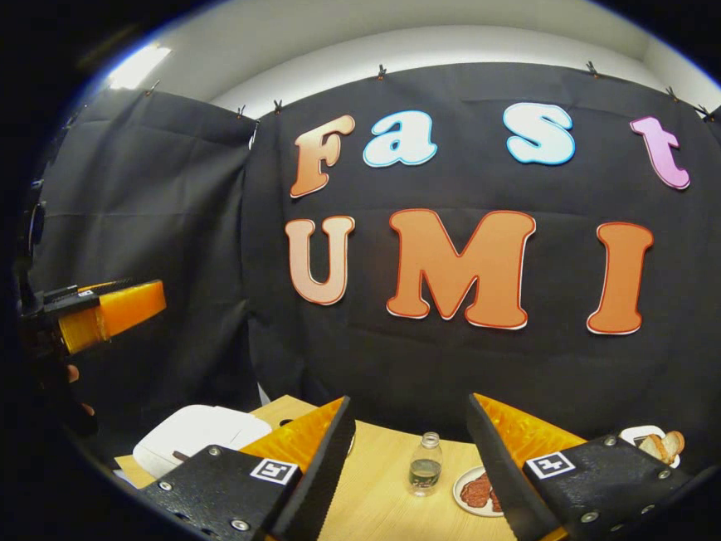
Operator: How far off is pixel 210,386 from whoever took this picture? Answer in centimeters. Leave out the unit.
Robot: 102.8
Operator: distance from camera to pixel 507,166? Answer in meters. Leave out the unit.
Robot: 0.546
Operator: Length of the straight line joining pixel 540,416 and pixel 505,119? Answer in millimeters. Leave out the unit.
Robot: 930
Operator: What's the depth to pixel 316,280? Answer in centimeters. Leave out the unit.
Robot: 84.5
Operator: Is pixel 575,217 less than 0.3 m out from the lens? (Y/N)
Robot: N
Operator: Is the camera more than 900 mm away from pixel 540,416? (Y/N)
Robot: N
